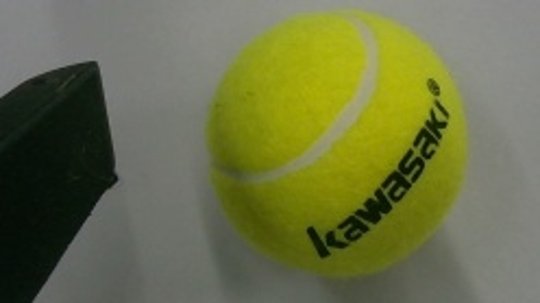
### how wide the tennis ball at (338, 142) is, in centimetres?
I'd put it at 6.0 cm.

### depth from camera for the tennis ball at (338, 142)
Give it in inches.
3.7 in from the camera.

